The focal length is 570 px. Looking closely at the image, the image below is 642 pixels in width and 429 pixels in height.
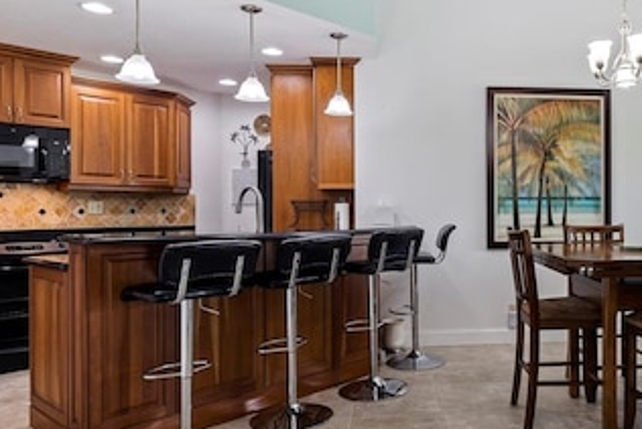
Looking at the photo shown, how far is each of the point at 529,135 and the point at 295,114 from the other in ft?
6.31

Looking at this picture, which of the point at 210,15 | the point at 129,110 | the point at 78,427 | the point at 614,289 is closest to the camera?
the point at 614,289

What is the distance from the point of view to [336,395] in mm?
3457

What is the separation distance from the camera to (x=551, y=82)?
4.42 meters

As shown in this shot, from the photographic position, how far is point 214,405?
10.3ft

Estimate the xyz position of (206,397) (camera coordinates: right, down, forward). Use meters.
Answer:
(-0.54, 0.93, 3.11)

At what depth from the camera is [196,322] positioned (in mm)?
3077

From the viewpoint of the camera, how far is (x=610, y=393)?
245 centimetres

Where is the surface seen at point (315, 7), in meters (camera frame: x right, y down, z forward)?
(0.00, -1.28, 3.56)

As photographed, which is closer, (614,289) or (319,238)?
(614,289)

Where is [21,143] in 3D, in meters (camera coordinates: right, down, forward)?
(-2.11, -0.53, 4.77)

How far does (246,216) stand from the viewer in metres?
6.13

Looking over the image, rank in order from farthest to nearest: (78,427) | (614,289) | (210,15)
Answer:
(210,15) > (78,427) > (614,289)

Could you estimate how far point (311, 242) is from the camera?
3008 mm

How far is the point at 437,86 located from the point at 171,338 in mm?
2778

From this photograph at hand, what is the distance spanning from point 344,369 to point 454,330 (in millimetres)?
1217

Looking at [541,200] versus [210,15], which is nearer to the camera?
[210,15]

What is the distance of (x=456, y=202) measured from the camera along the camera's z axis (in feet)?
14.8

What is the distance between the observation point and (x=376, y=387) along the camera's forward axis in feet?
11.1

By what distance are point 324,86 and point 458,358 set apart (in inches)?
93.6

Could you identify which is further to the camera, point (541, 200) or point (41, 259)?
point (541, 200)

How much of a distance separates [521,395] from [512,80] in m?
2.56

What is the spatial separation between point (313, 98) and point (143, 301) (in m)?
2.43
